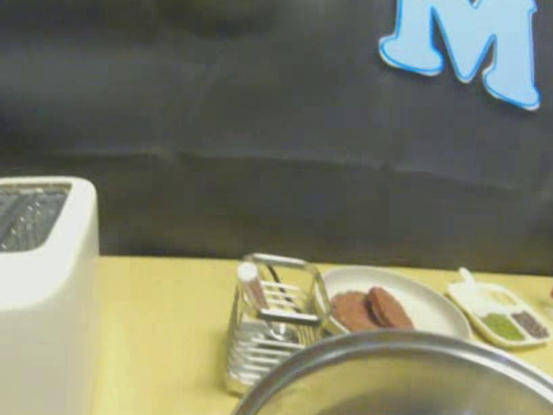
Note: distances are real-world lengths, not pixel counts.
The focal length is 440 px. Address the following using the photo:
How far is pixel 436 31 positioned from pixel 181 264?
602mm

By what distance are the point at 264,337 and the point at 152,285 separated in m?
0.232

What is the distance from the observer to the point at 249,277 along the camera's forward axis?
0.993ft

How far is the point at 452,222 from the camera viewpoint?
2.449ft

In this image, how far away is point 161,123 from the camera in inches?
21.21

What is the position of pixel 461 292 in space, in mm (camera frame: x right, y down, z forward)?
(314, 134, 658)

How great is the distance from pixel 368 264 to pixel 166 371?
0.443 metres

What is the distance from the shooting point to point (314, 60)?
0.579m

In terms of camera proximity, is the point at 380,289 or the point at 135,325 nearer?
the point at 135,325

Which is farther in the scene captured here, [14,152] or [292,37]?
[292,37]

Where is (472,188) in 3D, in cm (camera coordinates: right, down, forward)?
(36.3, -5.7, 73.4)

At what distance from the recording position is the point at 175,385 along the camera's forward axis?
36.8 centimetres

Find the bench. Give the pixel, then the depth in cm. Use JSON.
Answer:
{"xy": [143, 345], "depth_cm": 41.6}

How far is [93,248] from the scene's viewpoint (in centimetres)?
34.0

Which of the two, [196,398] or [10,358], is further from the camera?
[196,398]

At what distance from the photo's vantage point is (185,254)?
0.631 m

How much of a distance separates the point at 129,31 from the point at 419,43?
43.2 centimetres

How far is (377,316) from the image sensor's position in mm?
531
